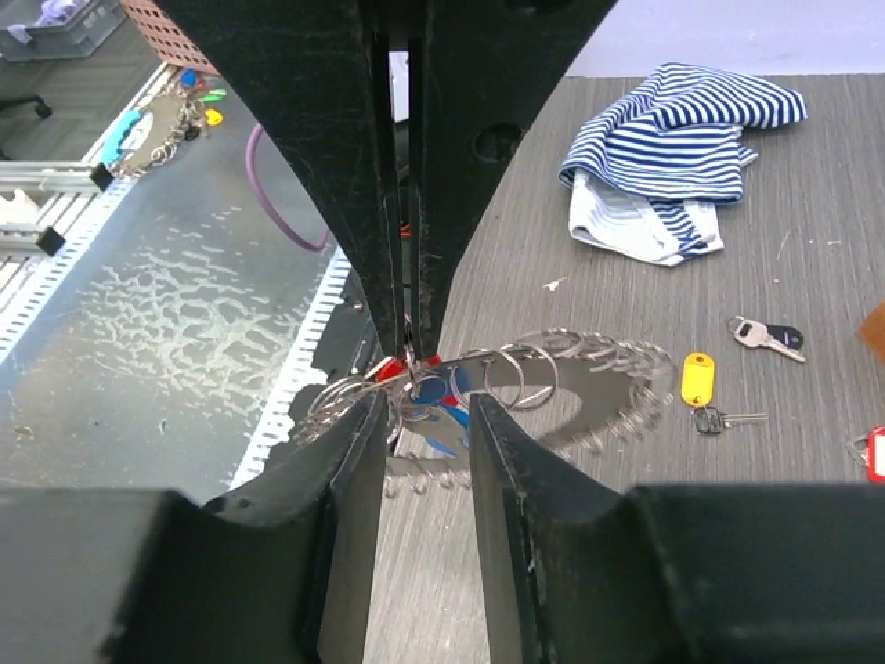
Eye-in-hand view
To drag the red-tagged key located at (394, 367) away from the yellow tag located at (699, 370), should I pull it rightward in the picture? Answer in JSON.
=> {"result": "no"}
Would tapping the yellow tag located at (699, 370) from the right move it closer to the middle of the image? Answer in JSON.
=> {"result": "yes"}
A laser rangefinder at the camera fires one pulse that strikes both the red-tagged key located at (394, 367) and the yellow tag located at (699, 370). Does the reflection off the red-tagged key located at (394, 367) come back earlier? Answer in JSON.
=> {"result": "yes"}
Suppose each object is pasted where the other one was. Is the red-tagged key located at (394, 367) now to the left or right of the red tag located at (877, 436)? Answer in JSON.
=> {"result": "right"}
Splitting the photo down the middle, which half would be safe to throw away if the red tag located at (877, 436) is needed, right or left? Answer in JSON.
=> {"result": "left"}
